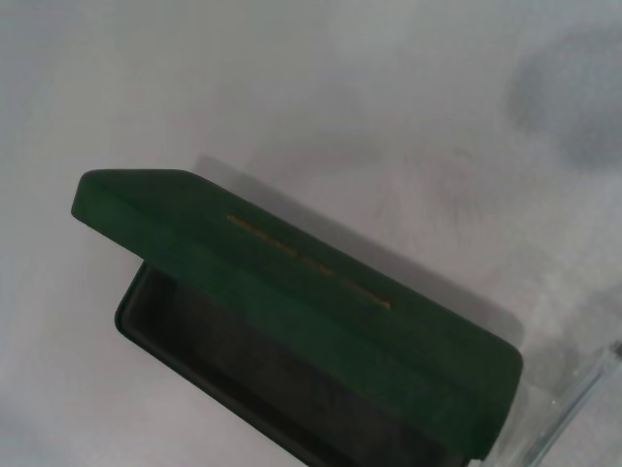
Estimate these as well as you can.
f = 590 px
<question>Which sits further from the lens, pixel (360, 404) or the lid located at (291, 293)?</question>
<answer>pixel (360, 404)</answer>
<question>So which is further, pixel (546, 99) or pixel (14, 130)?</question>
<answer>pixel (14, 130)</answer>
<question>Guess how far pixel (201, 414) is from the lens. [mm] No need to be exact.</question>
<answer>about 268mm</answer>
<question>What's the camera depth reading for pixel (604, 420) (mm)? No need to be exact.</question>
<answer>about 216mm</answer>
